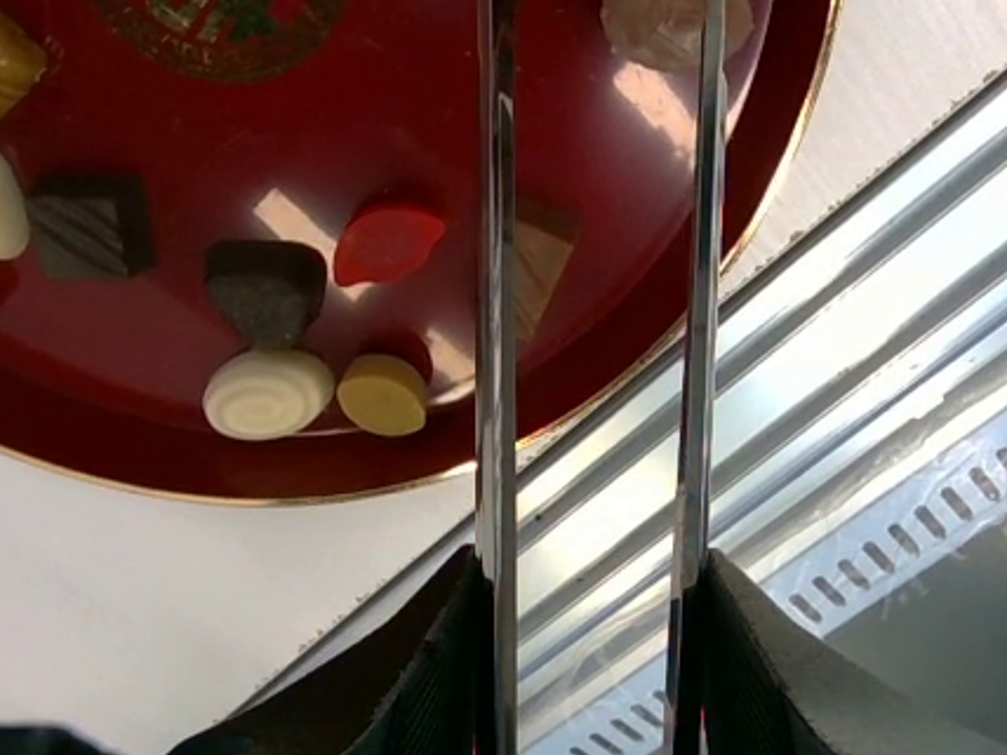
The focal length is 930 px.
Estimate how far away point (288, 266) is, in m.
0.256
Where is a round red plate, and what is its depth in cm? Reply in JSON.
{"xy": [264, 50], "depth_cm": 23.2}
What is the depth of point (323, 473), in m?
0.280
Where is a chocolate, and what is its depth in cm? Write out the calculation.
Position in the image: (264, 285)
Opposite edges: (210, 295), (323, 295)
Span in the image = 323 − 210 = 113 px
Actual span ≈ 3.0 cm
Distance from the camera = focal length × actual span ÷ span in the image = 930 × 3.0 ÷ 113 = 24.7 cm
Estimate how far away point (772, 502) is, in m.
0.319
